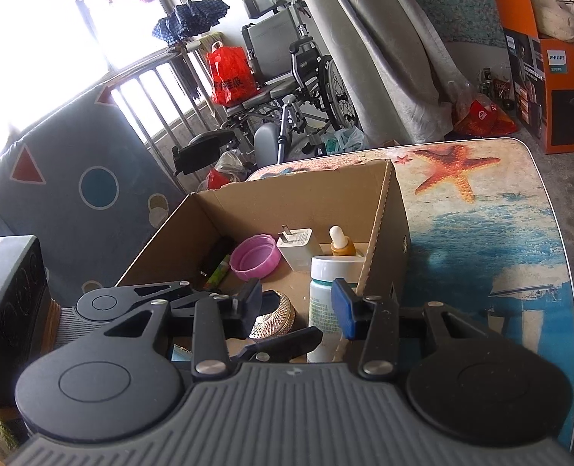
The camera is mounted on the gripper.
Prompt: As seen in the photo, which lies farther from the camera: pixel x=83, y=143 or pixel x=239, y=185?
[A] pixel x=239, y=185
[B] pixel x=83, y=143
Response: [B] pixel x=83, y=143

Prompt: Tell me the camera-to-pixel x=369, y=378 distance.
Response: 0.05 metres.

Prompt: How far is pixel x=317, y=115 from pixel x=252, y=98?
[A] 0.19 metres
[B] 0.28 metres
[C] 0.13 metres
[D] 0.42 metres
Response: [D] 0.42 metres

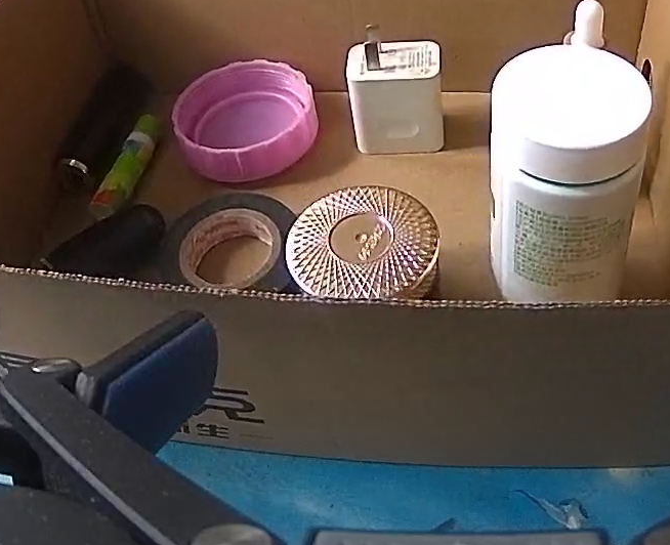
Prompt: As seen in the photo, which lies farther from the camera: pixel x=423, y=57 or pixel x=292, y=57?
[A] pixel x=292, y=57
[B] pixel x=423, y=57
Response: [A] pixel x=292, y=57

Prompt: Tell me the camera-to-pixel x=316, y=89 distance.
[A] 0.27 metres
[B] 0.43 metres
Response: [B] 0.43 metres

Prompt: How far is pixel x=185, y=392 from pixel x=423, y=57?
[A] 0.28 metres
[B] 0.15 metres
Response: [A] 0.28 metres

